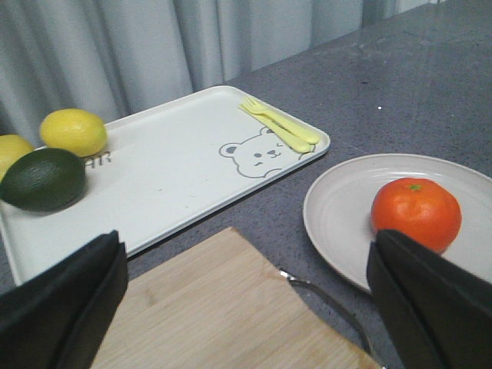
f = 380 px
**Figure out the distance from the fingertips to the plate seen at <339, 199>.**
30.2 centimetres.

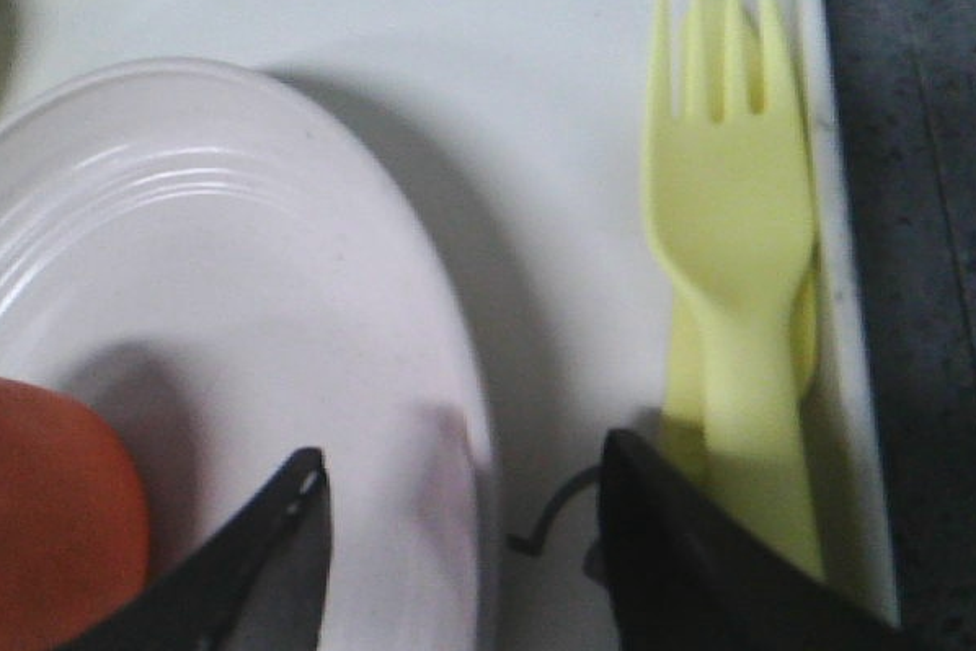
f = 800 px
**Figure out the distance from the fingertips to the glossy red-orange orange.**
8.5 centimetres.

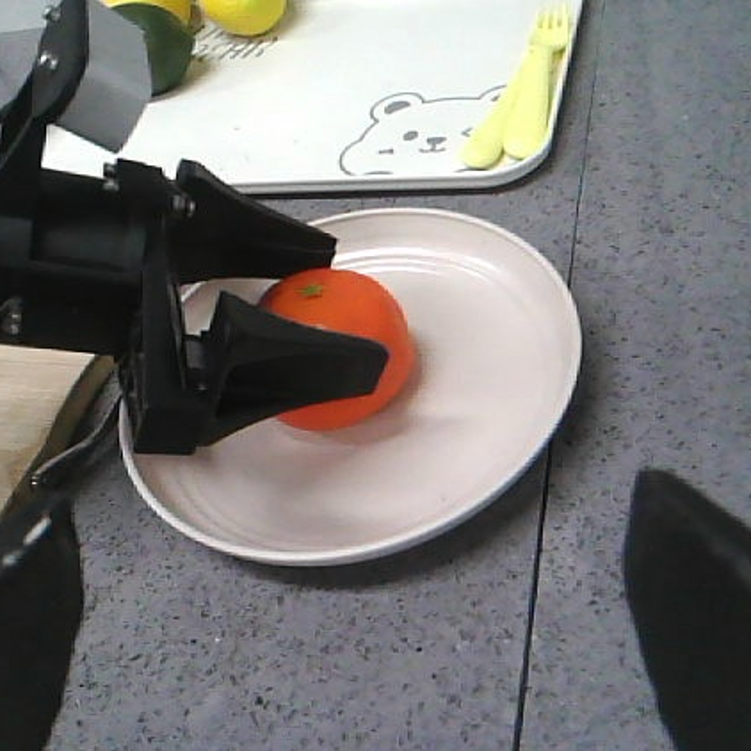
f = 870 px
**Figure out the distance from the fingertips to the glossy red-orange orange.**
23.2 centimetres.

